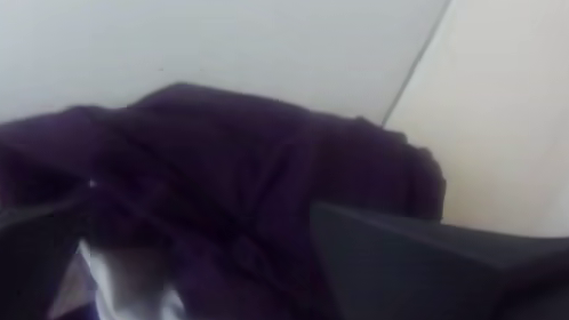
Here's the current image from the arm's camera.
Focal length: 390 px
Let me know the depth of the spot at column 503, row 17. Use centimetres. No need to be exact. Spell it out.
Fifty-one centimetres
Camera distance of the spot at column 287, row 86? Use centimetres. No need to be exact. Spell it out.
Fifty-seven centimetres
For this image, determine the depth of the spot at column 158, row 258. Use centimetres. No need to be exact. Spell it out.
Seventeen centimetres
Which of the two, the spot at column 491, row 142 or the spot at column 29, row 109, is further from the camera?
The spot at column 491, row 142
